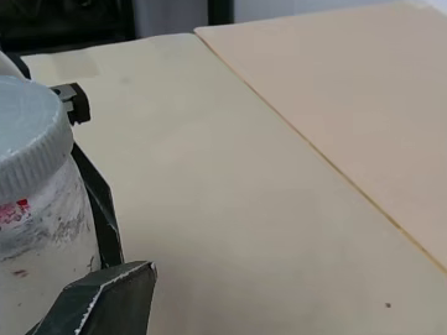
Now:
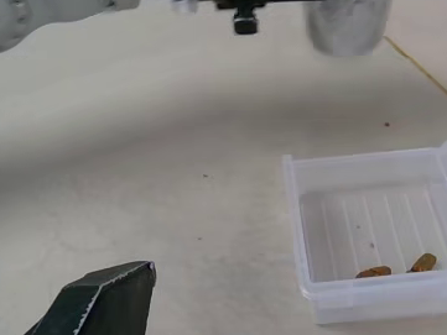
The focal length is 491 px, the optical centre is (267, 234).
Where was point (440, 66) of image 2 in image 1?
[435, 242]
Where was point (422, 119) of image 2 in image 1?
[426, 302]
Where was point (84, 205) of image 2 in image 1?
out of view
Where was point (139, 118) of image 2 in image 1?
hidden
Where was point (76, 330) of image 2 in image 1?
on the gripper
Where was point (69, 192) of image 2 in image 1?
out of view
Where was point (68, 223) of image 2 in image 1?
out of view
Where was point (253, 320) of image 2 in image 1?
out of view
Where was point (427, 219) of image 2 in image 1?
out of view
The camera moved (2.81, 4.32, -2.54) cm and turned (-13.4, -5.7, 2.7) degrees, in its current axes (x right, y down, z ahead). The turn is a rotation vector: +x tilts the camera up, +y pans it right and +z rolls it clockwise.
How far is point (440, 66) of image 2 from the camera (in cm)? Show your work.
Match in image 1: (435, 242)
Lens distortion: small
With the camera's turn undone = (435, 242) rotated by (13.4, 5.7, -2.7) degrees = (495, 113)
Parallax in x = 495 - 440 = 55 px
Pixels from centre = 495 - 267 = 228 px
Depth = (focal length * move right - pixels from centre * move ahead) / parallax = (491 * 2.81 - 228 * (-2.54)) / 55 = (1379.71 - (-579.12)) / 55 = 1958.83 / 55 = 35.6 cm
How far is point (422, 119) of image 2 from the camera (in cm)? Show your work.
Match in image 1: (426, 302)
Lens distortion: small
With the camera's turn undone = (426, 302) rotated by (13.4, 5.7, -2.7) degrees = (482, 178)
Parallax in x = 482 - 422 = 60 px
Pixels from centre = 482 - 267 = 215 px
Depth = (focal length * move right - pixels from centre * move ahead) / parallax = (491 * 2.81 - 215 * (-2.54)) / 60 = (1379.71 - (-546.1)) / 60 = 1925.81 / 60 = 32.1 cm
